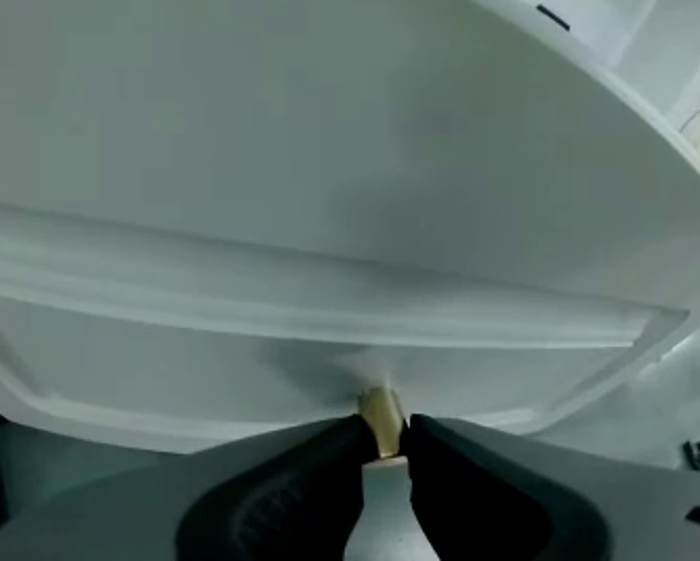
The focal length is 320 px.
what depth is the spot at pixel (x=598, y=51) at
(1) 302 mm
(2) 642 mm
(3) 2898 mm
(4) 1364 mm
2
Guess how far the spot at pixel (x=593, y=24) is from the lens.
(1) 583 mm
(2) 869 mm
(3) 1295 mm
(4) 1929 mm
1
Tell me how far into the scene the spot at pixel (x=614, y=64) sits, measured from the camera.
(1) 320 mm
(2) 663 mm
2
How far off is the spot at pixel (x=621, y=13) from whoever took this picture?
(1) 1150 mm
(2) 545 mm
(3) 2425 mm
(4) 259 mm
2
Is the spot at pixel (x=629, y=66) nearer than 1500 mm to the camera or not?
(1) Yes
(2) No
1
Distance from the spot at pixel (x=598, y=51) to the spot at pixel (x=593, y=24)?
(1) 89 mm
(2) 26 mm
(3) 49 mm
1
